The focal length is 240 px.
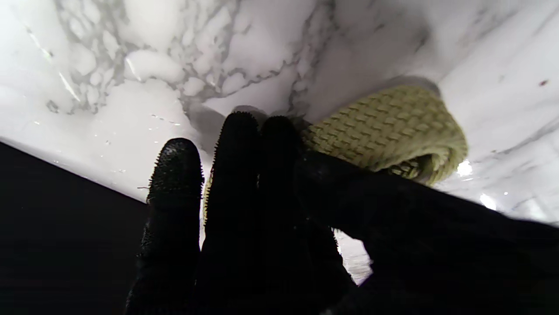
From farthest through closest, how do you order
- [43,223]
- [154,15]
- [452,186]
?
[452,186], [43,223], [154,15]

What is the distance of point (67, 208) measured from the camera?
14.6cm

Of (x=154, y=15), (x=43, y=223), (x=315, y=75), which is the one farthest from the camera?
(x=43, y=223)

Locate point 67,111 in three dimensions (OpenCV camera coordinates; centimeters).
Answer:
(-10.0, -2.4, 11.4)

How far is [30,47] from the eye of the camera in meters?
0.089

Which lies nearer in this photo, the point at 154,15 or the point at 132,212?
the point at 154,15

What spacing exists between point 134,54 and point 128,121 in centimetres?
4.1

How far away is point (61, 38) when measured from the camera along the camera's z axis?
0.087 m

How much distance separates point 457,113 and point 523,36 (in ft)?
0.133

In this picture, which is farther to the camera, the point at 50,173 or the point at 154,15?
the point at 50,173

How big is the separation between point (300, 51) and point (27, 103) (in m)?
0.128

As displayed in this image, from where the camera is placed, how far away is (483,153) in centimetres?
15.4

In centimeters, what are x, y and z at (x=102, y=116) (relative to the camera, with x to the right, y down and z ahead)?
(-8.5, -2.2, 11.8)

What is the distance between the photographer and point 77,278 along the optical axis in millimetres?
138

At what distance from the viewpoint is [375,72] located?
104mm

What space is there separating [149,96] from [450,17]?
0.126m

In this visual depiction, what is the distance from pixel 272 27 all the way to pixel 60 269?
0.170 meters

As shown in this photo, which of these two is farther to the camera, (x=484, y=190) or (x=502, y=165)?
(x=484, y=190)

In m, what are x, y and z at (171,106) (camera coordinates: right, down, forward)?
(-0.049, -0.026, 0.115)

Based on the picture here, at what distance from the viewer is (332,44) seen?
9.3 centimetres

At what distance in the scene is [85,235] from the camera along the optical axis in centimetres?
15.0

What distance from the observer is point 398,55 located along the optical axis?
3.85 inches

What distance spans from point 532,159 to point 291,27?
194 millimetres
